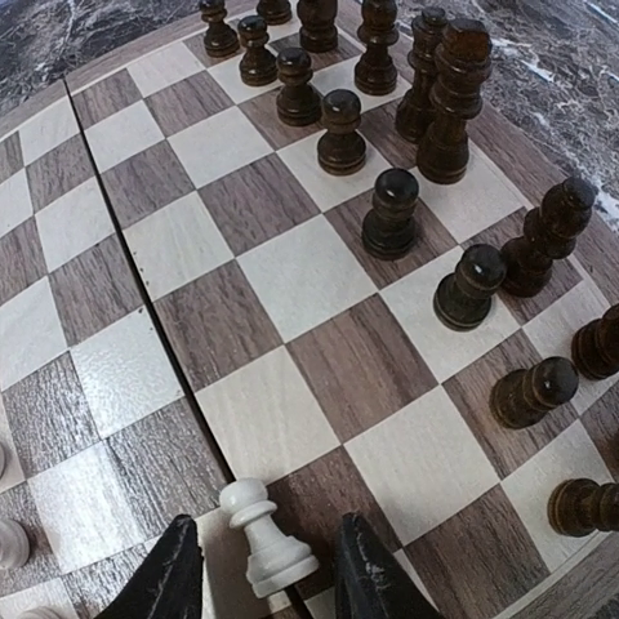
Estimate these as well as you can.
From what the wrist cam shows, up or down to be dead-on the board near <292, 277>? Answer: Up
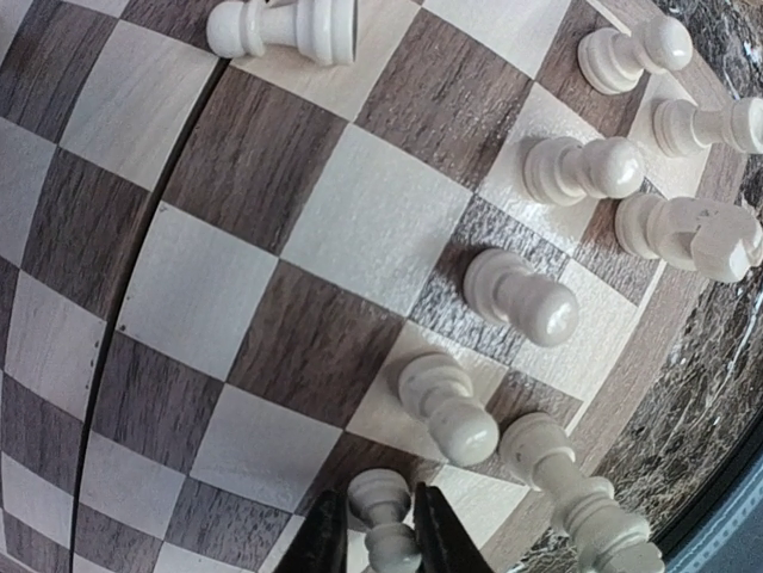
From what the wrist cam shows, up or down to be dead-on the board near <358, 215>? Answer: Up
